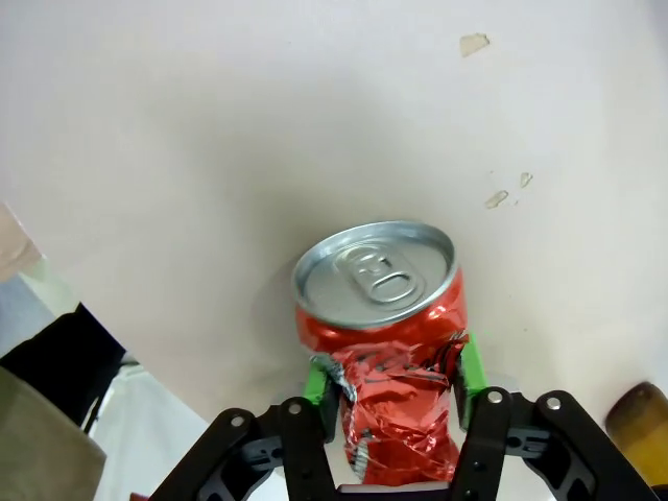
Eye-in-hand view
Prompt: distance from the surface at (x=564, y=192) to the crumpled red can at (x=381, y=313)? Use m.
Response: 0.098 m

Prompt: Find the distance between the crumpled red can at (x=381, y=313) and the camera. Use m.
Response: 0.101 m

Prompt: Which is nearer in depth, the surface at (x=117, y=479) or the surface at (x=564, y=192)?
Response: The surface at (x=564, y=192)

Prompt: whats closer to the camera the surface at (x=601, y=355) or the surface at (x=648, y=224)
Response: The surface at (x=648, y=224)

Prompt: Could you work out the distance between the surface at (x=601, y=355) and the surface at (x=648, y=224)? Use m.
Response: 0.083 m

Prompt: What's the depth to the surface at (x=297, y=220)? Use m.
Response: 0.133 m

